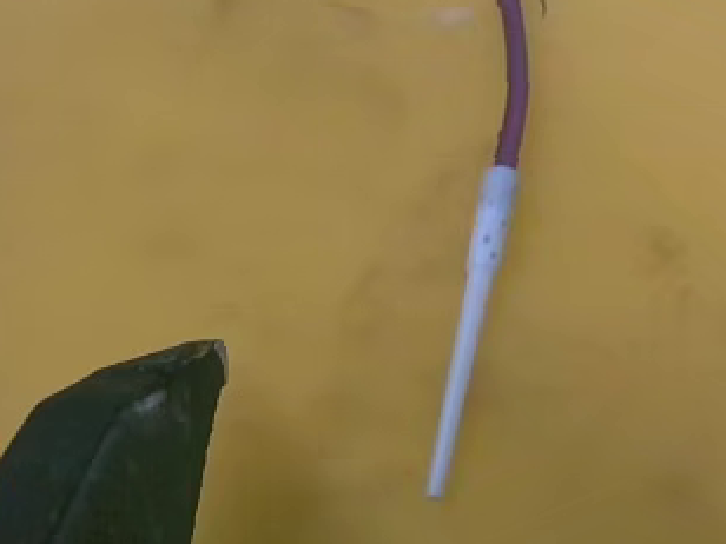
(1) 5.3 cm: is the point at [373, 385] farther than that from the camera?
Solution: yes
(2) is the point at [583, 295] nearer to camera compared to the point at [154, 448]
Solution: no
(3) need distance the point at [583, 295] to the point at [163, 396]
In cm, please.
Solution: 6.2
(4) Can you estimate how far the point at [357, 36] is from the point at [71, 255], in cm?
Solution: 5.3
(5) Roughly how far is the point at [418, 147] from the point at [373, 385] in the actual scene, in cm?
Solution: 3.7
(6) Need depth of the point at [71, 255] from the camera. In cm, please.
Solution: 13.0
